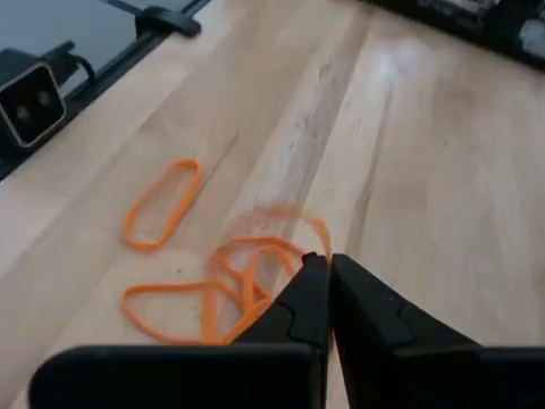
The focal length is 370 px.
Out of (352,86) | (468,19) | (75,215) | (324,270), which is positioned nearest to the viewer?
(324,270)

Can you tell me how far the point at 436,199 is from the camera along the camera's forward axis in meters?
0.308

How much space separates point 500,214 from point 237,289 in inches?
9.55

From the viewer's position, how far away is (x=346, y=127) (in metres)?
0.340

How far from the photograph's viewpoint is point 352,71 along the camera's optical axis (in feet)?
1.309

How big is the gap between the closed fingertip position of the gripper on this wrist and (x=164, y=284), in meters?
0.139

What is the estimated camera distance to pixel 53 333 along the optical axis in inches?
7.61

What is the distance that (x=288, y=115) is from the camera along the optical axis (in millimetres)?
333

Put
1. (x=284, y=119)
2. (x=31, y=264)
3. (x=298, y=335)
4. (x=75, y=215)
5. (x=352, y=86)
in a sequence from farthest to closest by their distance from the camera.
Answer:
(x=352, y=86) > (x=284, y=119) > (x=75, y=215) > (x=31, y=264) > (x=298, y=335)

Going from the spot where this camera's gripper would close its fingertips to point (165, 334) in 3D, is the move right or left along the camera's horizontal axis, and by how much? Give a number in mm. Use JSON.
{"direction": "left", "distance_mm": 74}

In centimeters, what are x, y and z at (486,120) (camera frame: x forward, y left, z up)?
(39.7, -23.9, 9.3)

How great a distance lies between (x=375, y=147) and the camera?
0.332 metres

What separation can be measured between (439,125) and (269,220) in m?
0.229

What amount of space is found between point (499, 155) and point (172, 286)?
340 millimetres

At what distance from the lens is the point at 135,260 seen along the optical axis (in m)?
0.224

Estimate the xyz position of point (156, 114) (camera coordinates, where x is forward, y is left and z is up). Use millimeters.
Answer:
(300, 93, 72)

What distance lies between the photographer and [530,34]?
488 mm

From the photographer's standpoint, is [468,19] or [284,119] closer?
[284,119]

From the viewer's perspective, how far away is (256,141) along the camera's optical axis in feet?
1.000

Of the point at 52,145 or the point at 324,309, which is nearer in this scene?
the point at 324,309

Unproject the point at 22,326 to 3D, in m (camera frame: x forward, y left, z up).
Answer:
(0.192, 0.127, -0.062)

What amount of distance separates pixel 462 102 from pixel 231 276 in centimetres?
34.2

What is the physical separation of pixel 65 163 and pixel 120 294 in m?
0.106

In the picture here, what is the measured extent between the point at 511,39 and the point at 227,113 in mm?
434

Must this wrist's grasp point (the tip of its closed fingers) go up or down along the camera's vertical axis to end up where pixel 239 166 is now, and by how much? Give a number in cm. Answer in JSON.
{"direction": "up", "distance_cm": 4.8}

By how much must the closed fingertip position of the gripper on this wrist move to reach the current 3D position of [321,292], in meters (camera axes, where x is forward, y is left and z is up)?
(-0.030, 0.006, 0.000)
